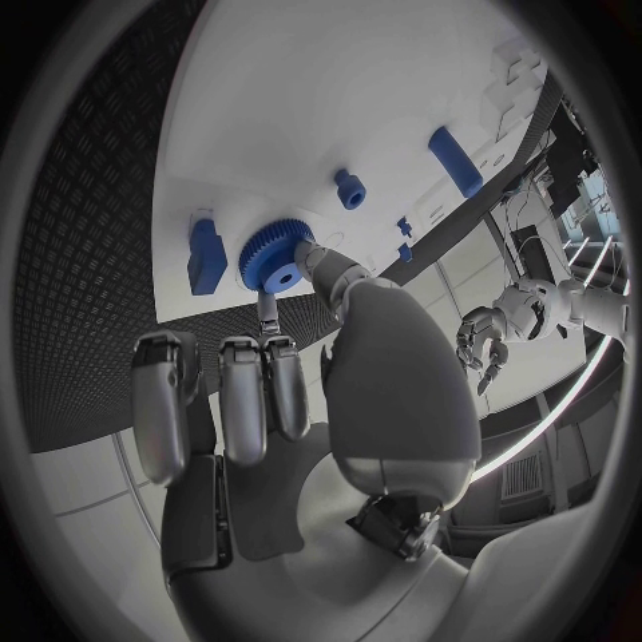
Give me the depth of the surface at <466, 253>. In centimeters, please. 107.1
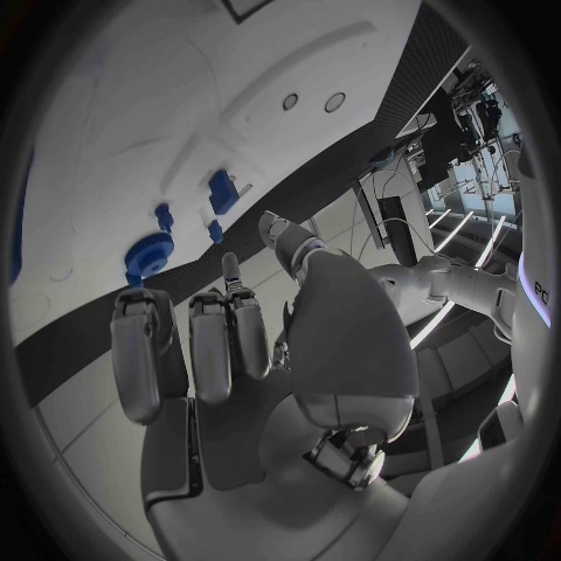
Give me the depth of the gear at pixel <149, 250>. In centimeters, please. 13.7
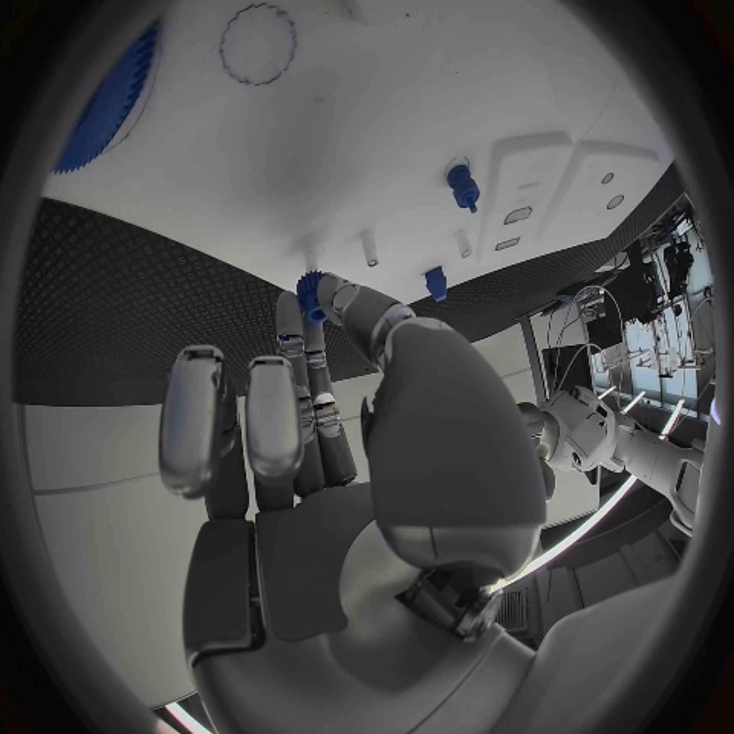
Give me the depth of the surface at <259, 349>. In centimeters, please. 30.4
